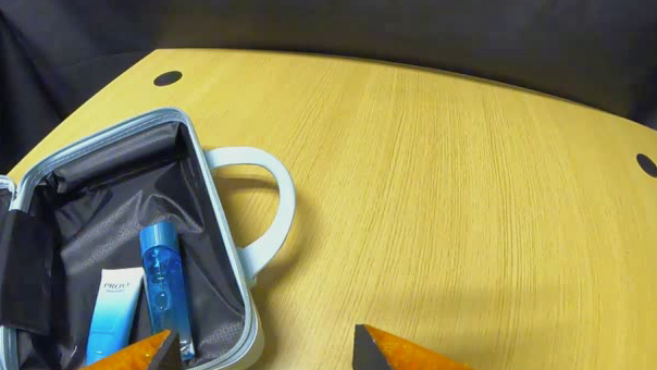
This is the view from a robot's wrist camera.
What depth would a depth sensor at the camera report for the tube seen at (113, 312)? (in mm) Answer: Approximately 235 mm.
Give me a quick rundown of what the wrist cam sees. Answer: An open pale case with a dark lining and a big white handle sits at the left of a wood-grain table. Inside it are a blue bottle and a white-to-blue squeeze tube. The rest of the table is mostly clear, with dark fabric behind it and orange-tipped gripper fingers at the bottom edge.
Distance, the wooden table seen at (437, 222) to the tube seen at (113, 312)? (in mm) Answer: They're about 327 mm apart.
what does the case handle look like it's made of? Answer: Hard white plastic
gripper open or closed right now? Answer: It's open, with a clear gap between the two fingers.
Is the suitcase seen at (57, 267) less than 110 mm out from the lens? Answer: No
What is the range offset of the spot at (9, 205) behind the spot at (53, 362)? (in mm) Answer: The spot at (9, 205) is farther by 82 mm.
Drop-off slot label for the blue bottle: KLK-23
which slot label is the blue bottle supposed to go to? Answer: The blue bottle goes to slot KLK-23.
